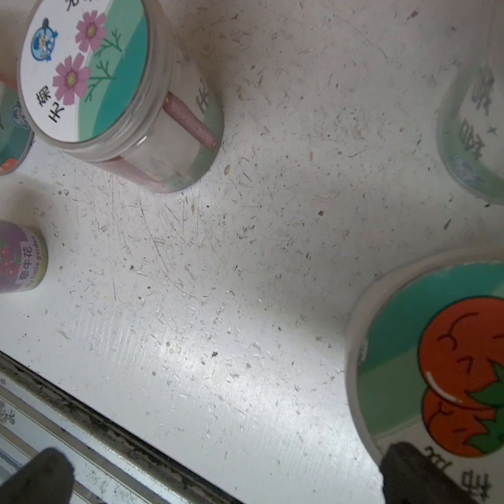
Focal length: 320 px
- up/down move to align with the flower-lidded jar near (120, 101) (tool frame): 0.091 meters up
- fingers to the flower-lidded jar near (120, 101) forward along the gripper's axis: 0.102 meters
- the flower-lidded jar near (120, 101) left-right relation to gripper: Left
